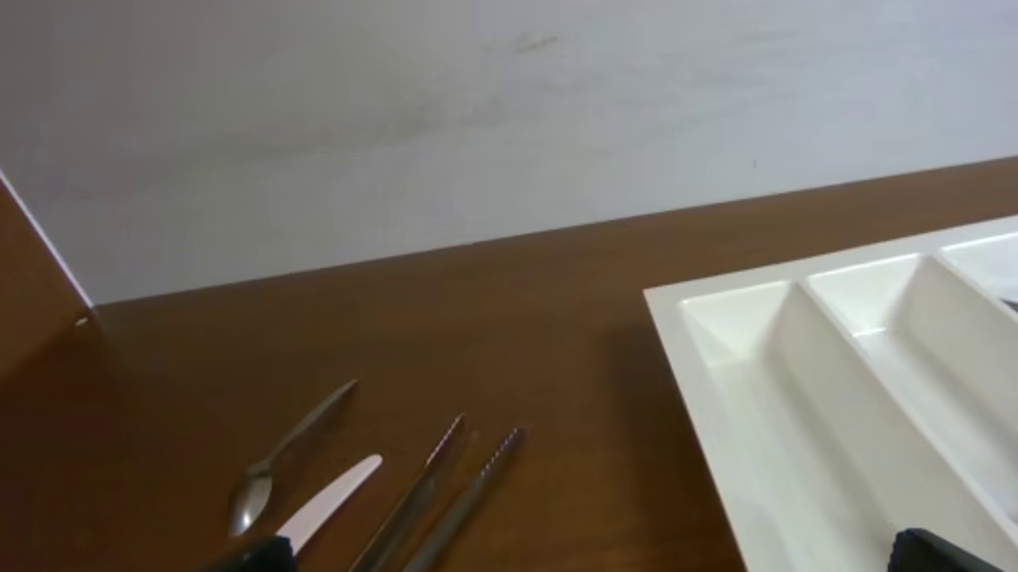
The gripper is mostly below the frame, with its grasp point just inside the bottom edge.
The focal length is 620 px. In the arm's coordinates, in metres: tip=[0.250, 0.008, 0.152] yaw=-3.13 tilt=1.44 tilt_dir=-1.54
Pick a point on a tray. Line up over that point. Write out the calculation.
Tray: at (898, 412)
Spot straight below the gripper: below the picture
Gap right in the picture ≈ 0.121 m
Gap up in the picture ≈ 0.159 m
Picture right, in the arm's axes = (cos(yaw), sin(yaw)) = (cos(-3.13), sin(-3.13)) = (-1.000, -0.012)
Picture up, in the arm's axes = (-sin(yaw), cos(yaw)) = (0.012, -1.000)
Move = gap right × picture right + gap up × picture up = 0.121 × (-1.000, -0.012) + 0.159 × (0.012, -1.000) = (-0.119, -0.160) m
Goal = tip + move = (0.250, 0.008) + (-0.119, -0.160) = (0.131, -0.152) m
Distance to move = √((-0.119)² + (-0.160)²) = 0.199 m
Lined up before the move (within 0.02 m)? 0.199 ≥ 0.02, so no
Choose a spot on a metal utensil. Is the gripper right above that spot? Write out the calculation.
Metal utensil: at (253, 494)
Spot straight below the gripper: below the picture
Gap right in the picture ≈ -0.225 m
Gap up in the picture ≈ 0.189 m
Picture right, in the arm's axes = (cos(yaw), sin(yaw)) = (cos(-3.13), sin(-3.13)) = (-1.000, -0.012)
Picture up, in the arm's axes = (-sin(yaw), cos(yaw)) = (0.012, -1.000)
Move = gap right × picture right + gap up × picture up = -0.225 × (-1.000, -0.012) + 0.189 × (0.012, -1.000) = (0.227, -0.186) m
Goal = tip + move = (0.250, 0.008) + (0.227, -0.186) = (0.477, -0.178) m
Distance to move = √(0.227² + (-0.186)²) = 0.293 m
Lined up (within 0.02 m)? 0.293 ≥ 0.02, so no
